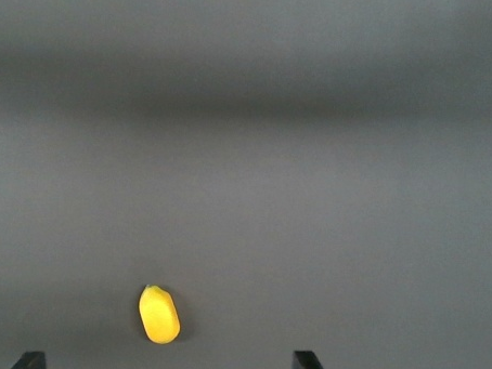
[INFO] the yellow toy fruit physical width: 47 mm
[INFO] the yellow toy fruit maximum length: 81 mm
